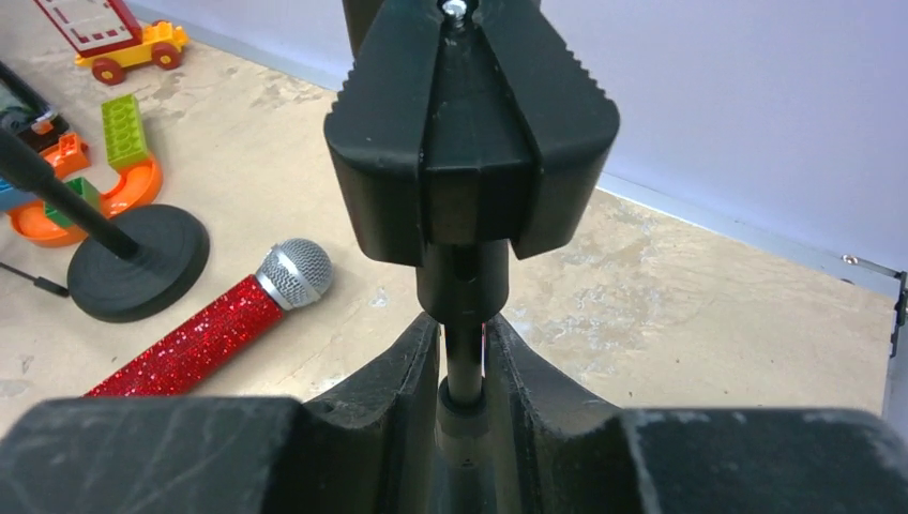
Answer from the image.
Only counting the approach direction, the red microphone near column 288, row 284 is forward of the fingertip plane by 13.1 centimetres.
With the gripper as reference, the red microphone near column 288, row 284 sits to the left.
